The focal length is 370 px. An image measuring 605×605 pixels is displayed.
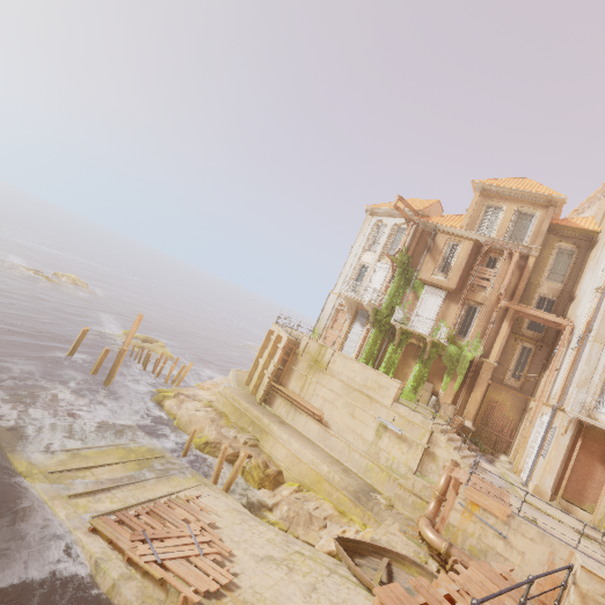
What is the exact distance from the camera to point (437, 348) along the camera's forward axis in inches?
1003

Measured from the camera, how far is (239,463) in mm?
19416

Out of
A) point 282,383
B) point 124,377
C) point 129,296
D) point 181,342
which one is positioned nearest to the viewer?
point 282,383

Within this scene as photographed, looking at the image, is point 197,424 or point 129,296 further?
point 129,296

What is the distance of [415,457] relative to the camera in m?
19.5

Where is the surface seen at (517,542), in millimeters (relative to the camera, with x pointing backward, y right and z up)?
(-13720, 8151, -9078)

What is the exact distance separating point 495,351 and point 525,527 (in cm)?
1228

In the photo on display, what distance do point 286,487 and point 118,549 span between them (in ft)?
31.2

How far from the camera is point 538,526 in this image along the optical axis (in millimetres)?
13619

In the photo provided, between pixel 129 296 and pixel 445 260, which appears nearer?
pixel 445 260

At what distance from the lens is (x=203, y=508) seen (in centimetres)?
1671

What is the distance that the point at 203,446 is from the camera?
22908mm

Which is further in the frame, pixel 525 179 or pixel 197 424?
pixel 525 179

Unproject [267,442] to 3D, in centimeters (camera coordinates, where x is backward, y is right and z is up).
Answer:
(-2319, -207, -853)

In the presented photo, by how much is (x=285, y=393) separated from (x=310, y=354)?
10.4 feet

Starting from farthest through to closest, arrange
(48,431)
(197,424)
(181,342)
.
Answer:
(181,342), (197,424), (48,431)

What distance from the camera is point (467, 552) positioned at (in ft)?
47.4

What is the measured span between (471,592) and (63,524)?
13.6 metres

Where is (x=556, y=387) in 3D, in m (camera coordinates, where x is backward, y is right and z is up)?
(-21.03, 15.09, -5.05)

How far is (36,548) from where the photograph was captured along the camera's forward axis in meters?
13.1

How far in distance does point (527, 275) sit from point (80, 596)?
2716 cm

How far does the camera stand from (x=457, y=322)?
25.8 metres

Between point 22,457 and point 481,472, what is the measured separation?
2087cm
